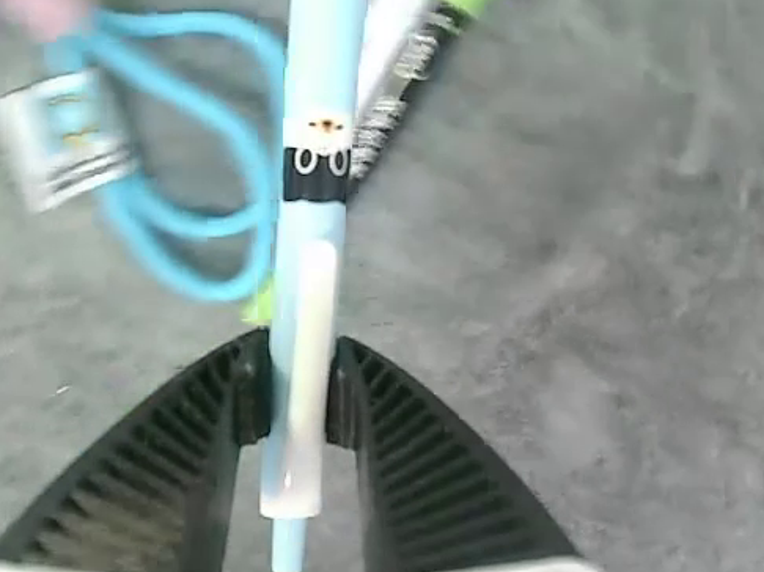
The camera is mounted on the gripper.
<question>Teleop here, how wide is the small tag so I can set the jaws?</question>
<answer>1.3 inches</answer>
